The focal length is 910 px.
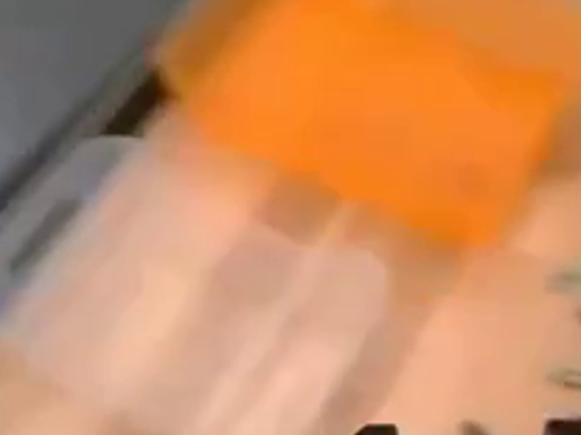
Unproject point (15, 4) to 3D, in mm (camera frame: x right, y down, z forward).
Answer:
(-520, -403, 1859)

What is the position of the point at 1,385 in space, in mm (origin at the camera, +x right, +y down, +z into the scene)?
(-172, 102, 560)

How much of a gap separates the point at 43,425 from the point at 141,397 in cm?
5.9

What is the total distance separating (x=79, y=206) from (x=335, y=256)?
163 millimetres

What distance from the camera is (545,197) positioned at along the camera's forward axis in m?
0.624

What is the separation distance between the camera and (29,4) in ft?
6.097

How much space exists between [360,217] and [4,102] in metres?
1.267

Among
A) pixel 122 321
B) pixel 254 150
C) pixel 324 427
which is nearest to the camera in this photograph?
pixel 324 427

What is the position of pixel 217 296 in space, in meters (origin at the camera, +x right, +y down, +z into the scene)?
(-0.045, 0.051, 0.588)

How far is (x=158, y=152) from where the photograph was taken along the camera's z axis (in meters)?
0.647

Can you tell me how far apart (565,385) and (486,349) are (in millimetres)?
54

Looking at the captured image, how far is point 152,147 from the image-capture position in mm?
650

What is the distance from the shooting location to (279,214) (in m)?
0.620

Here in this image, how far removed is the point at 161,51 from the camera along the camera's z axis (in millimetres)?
611

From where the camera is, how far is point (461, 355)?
0.562 m

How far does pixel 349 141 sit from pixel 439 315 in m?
0.148

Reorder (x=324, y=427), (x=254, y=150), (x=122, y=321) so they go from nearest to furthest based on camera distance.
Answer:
(x=324, y=427) → (x=122, y=321) → (x=254, y=150)

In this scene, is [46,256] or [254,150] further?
[254,150]

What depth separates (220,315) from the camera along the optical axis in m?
0.580

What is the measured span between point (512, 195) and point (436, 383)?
0.460 ft

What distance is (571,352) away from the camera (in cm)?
56.1
